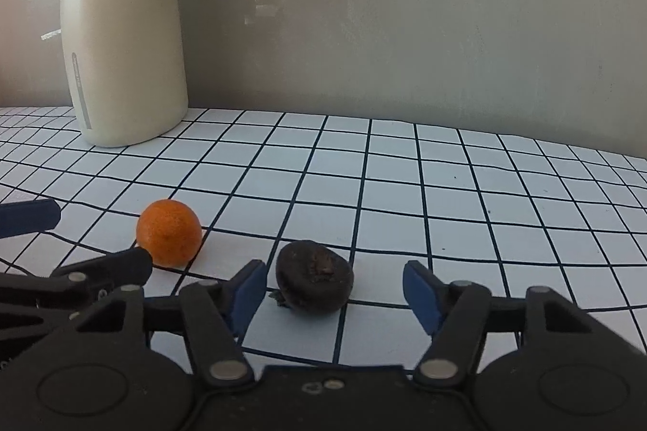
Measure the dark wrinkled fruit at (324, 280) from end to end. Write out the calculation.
True size ≈ 4.0 cm
Edges: (275, 268), (352, 288)
Size in the image = √((352 - 275)² + (288 - 268)²) = 80 px
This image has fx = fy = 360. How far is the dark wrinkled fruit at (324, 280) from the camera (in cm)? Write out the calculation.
Depth = focal length × true size / size in the image = 360 × 4.0 / 80 = 18.0 cm
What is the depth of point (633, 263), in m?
0.20
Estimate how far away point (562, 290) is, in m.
0.18
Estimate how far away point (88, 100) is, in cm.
28.1
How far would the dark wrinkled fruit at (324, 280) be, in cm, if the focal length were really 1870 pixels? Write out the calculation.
Depth = focal length × true size / size in the image = 1870 × 4.0 / 80 = 93.5 cm
